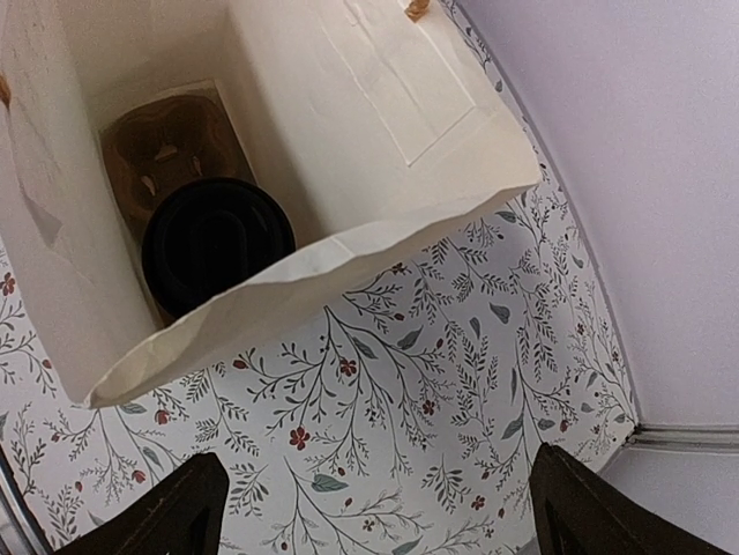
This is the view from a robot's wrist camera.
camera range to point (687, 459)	40.0 centimetres
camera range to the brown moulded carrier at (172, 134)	29.2 centimetres
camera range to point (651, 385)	48.3 centimetres
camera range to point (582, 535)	6.6 centimetres
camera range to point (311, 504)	29.8 centimetres
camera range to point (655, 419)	48.8 centimetres
